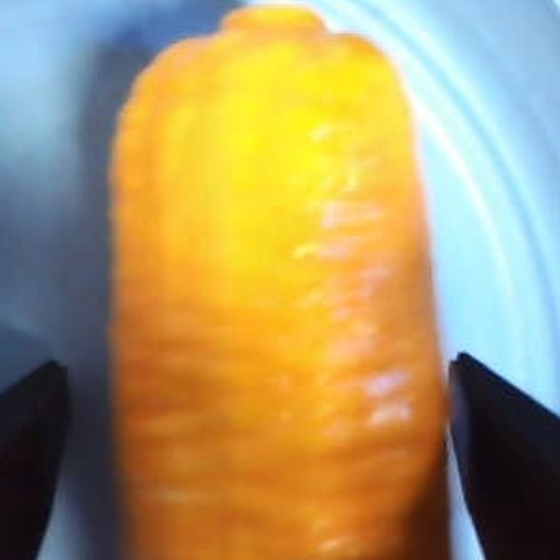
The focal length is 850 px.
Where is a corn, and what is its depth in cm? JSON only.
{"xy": [278, 326], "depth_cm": 10.2}
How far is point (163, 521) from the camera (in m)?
0.104
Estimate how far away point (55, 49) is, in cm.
14.1
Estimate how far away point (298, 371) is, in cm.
10.1
